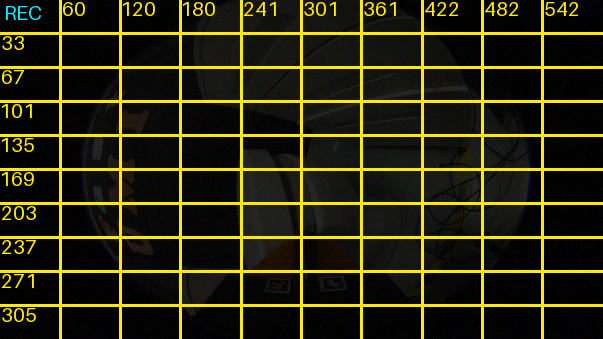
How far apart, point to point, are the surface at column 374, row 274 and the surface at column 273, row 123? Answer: 80.5 centimetres
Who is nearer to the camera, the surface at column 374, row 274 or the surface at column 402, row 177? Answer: the surface at column 374, row 274
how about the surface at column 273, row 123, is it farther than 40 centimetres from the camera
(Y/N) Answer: Y
